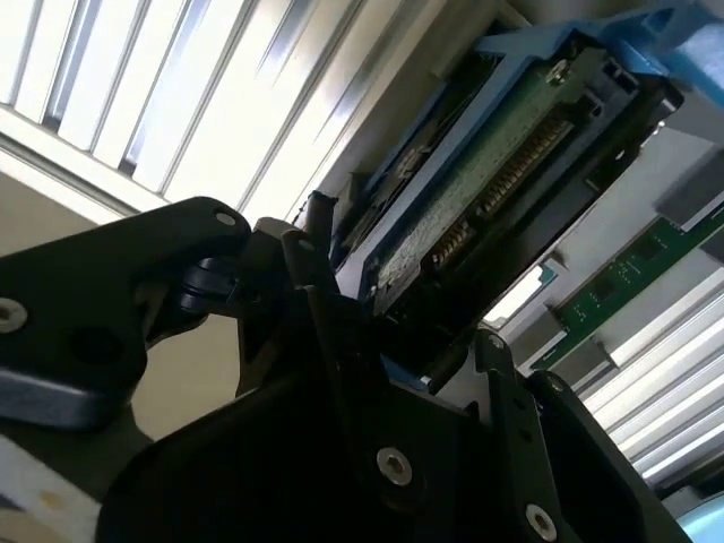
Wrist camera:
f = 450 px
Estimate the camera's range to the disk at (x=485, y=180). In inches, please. 3.9
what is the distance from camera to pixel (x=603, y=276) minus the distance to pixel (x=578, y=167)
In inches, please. 6.0
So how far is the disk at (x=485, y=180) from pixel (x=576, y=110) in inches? 0.9
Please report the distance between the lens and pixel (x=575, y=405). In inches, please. 4.2
